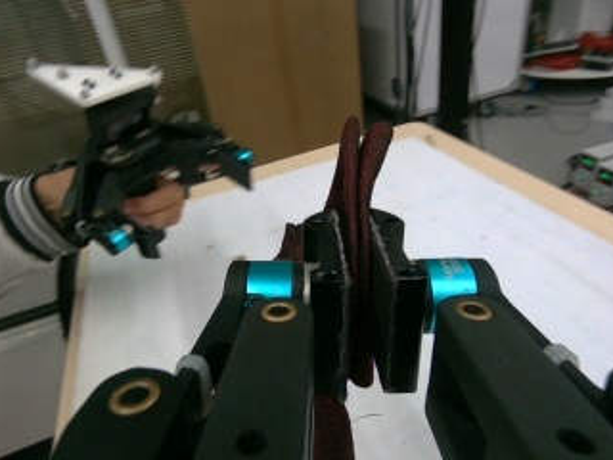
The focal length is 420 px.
Is point [117, 129] further away from the camera than point [43, 229]? Write 1 for yes and 0 for no.

0

point [437, 280] or point [395, 43] nearer to camera

point [437, 280]

Camera distance of point [560, 58]? Answer in m. Just the number.

2.52

Point [45, 152] vs point [50, 292]: is the first one farther from the camera? Write 1 for yes and 0 for no.

1

How far is point [50, 292] to point [117, 129]? Answer in m. Just the number.

1.54

